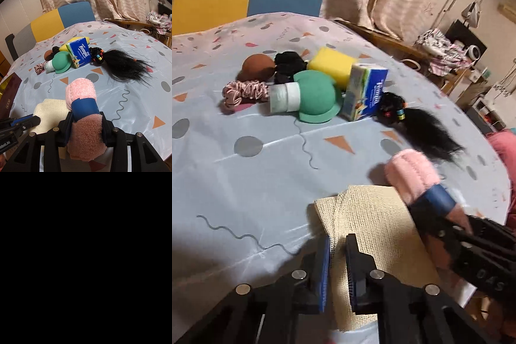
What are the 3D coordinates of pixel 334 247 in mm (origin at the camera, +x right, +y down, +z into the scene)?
(-6, 51, 116)

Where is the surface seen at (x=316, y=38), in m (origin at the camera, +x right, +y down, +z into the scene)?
(-0.066, -0.359, 0.386)

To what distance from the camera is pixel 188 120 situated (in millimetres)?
148

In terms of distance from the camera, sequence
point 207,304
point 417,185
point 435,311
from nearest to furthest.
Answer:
point 435,311 < point 207,304 < point 417,185

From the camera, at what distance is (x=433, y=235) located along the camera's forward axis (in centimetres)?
12.8

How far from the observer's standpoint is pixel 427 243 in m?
0.138

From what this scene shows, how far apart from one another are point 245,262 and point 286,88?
0.175 m

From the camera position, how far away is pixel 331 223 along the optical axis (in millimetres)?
126

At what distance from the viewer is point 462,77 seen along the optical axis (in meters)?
1.522

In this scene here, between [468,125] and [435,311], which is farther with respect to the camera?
[468,125]

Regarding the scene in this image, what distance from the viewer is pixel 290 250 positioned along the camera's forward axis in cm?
11.6

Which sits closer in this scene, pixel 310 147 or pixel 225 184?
pixel 225 184

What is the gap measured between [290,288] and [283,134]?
15.5cm

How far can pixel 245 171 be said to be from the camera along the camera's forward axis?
141 mm

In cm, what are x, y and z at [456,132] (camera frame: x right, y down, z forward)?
(25.9, -9.7, 35.6)

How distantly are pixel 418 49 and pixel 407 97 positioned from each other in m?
1.450

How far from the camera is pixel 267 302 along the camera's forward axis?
0.184 ft

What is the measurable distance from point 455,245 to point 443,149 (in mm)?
178

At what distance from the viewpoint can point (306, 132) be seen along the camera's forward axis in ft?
0.636

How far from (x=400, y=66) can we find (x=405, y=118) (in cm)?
35.9

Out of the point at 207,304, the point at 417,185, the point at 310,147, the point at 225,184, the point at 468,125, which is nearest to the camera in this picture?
the point at 207,304

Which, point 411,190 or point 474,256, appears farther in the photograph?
point 411,190
